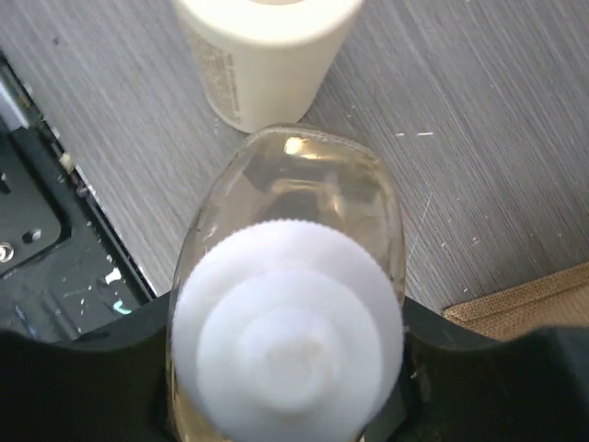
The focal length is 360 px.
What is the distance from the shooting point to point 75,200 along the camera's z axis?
0.214 m

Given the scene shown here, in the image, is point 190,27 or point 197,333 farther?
point 190,27

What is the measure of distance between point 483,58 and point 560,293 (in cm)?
16.7

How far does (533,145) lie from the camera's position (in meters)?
0.243

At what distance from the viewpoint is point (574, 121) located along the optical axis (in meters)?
0.246

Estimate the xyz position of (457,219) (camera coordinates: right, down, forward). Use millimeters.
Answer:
(112, -4, 239)

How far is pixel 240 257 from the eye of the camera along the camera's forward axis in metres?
0.070

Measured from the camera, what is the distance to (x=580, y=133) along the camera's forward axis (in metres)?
0.246

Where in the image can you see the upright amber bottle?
[294, 203]

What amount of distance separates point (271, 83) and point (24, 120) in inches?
6.45

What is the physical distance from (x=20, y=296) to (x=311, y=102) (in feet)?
0.676

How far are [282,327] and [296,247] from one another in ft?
0.051

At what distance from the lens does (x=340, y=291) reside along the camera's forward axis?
0.225ft

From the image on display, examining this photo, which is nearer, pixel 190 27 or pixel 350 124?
pixel 190 27

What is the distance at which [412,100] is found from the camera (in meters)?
0.234

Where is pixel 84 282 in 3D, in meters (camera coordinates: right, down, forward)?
(-0.123, 0.034, 0.215)

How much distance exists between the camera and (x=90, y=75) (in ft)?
0.703

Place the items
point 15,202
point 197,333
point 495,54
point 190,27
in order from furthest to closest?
1. point 495,54
2. point 15,202
3. point 190,27
4. point 197,333
